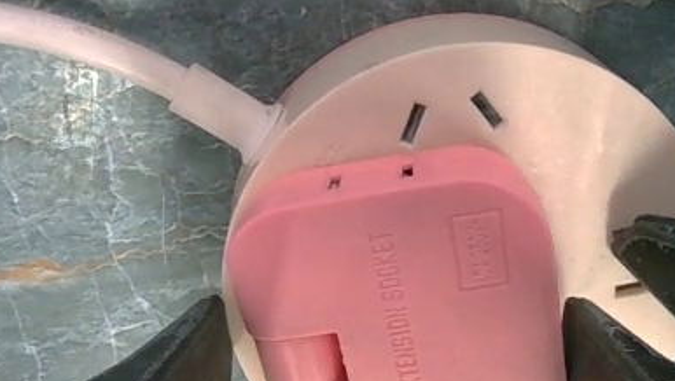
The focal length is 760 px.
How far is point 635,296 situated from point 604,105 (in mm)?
42

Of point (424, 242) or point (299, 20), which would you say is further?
point (299, 20)

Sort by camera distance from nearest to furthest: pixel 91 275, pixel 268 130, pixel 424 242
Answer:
pixel 424 242, pixel 268 130, pixel 91 275

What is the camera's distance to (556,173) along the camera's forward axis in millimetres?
139

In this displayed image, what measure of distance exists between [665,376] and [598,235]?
1.97 inches

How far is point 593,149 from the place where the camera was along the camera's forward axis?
0.450 ft

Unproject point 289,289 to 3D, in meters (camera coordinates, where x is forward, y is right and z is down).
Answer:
(0.129, -0.008, 0.017)

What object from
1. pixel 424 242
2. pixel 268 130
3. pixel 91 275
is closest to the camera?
pixel 424 242

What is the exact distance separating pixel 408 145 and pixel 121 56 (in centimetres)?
5.7

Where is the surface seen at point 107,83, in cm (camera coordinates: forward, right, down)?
(15.8, -4.6, -2.1)

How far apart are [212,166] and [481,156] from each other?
65 mm

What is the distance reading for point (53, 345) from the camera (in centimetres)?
18.2

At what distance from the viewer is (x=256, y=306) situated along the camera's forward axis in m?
0.13

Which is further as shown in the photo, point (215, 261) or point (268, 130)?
point (215, 261)

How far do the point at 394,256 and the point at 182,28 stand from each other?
0.215 ft

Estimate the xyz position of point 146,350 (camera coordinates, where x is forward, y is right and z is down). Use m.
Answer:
(0.117, -0.029, 0.025)

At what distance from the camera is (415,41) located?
138mm

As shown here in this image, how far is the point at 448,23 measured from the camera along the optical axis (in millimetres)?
148

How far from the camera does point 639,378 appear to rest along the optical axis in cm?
9.8

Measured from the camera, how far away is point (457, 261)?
126mm

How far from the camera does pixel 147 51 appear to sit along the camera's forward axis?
0.494ft

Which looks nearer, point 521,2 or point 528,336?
point 528,336

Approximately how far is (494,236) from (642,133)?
0.122ft
